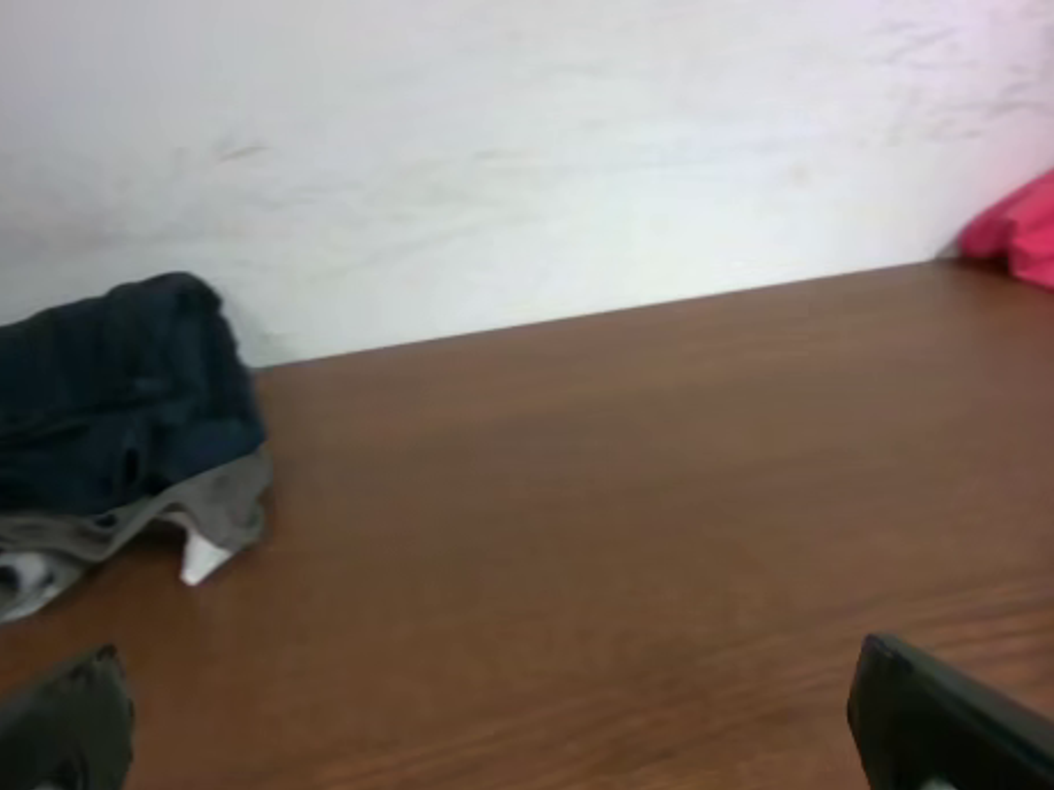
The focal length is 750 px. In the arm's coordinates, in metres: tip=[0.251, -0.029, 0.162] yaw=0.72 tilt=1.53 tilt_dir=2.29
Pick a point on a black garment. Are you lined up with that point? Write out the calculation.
Black garment: pixel (51, 414)
Going straight down, the gripper lands: below the picture
Gap right in the picture: about -0.254 m
Gap up in the picture: about 0.294 m
Picture right, in the arm's axes = (cos(yaw), sin(yaw)) = (cos(0.72), sin(0.72)) = (0.752, 0.659)
Picture up, in the arm's axes = (-sin(yaw), cos(yaw)) = (-0.659, 0.752)
Move = gap right * picture right + gap up * picture up = -0.254 * (0.752, 0.659) + 0.294 * (-0.659, 0.752) = (-0.385, 0.054) m
New position = tip + move = (0.251, -0.029) + (-0.385, 0.054) = (-0.134, 0.025) m
Length of the move = sqrt((-0.385)^2 + 0.054^2) = 0.389 m
Lined up (within 0.02 m)? 0.389 >= 0.02, so no
